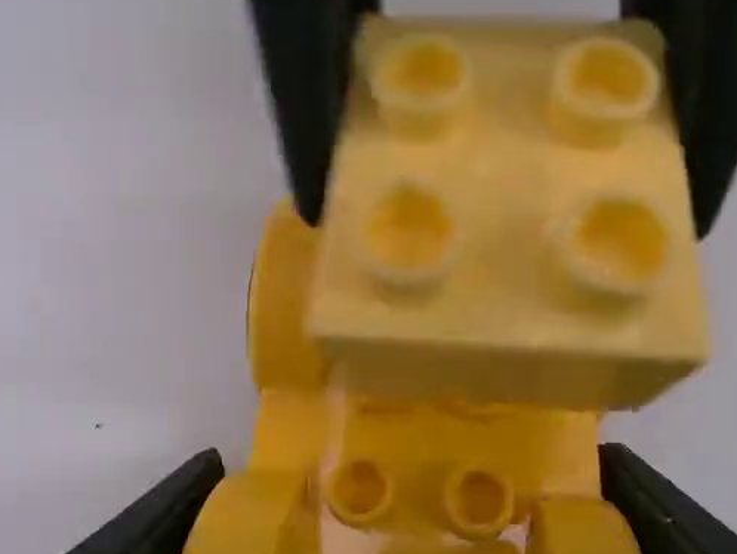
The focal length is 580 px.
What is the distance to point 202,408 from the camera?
112 mm

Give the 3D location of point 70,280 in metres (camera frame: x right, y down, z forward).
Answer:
(-0.063, 0.001, 0.127)

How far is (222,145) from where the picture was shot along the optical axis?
0.14m

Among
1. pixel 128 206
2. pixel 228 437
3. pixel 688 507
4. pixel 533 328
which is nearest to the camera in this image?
pixel 533 328

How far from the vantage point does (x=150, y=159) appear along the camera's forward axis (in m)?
0.14

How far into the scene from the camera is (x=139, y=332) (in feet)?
0.39

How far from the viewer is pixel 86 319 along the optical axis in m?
0.12

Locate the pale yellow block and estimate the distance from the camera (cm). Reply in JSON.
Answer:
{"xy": [506, 188], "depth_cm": 5.0}

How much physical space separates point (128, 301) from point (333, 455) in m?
0.07

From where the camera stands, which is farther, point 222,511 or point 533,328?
point 222,511

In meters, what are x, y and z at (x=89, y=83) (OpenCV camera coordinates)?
(-0.073, -0.051, 0.155)

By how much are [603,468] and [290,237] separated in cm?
5.6

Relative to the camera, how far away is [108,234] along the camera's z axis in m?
0.13

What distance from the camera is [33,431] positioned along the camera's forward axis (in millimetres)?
112

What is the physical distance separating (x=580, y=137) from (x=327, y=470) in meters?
0.06

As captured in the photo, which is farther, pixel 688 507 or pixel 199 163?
pixel 199 163

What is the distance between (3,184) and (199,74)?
0.176 feet

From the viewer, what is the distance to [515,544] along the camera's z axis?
2.95 inches
